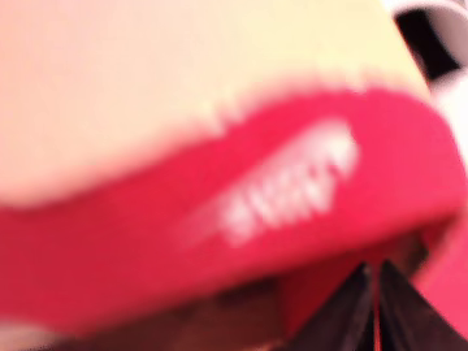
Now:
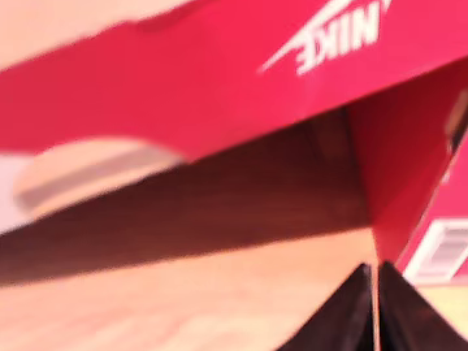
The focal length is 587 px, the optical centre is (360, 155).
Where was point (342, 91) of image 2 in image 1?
[280, 256]
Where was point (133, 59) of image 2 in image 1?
[8, 245]
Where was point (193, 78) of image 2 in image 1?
[90, 260]
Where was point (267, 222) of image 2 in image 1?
[167, 344]
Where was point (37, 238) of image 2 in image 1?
out of view
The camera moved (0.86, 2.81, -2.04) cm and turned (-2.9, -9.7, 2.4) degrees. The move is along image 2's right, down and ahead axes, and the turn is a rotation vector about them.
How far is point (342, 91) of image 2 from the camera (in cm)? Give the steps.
Same point in image 1: (280, 256)
Lens distortion: small
With the camera's turn undone = (280, 256) rotated by (2.9, 9.7, -2.4) degrees = (384, 226)
Shift in y = 226 - 91 = 135 px
Pixels from centre = 226 - 155 = 71 px
Depth = (focal length * move down - pixels from centre * move ahead) / shift = (587 * 2.81 - 71 * (-2.04)) / 135 = (1649.47 - (-144.84)) / 135 = 1794.31 / 135 = 13.3 cm
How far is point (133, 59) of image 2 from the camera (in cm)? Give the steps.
Same point in image 1: (8, 245)
Lens distortion: small
With the camera's turn undone = (8, 245) rotated by (2.9, 9.7, -2.4) degrees = (137, 220)
Shift in y = 220 - 59 = 161 px
Pixels from centre = 220 - 155 = 65 px
Depth = (focal length * move down - pixels from centre * move ahead) / shift = (587 * 2.81 - 65 * (-2.04)) / 161 = (1649.47 - (-132.6)) / 161 = 1782.07 / 161 = 11.1 cm
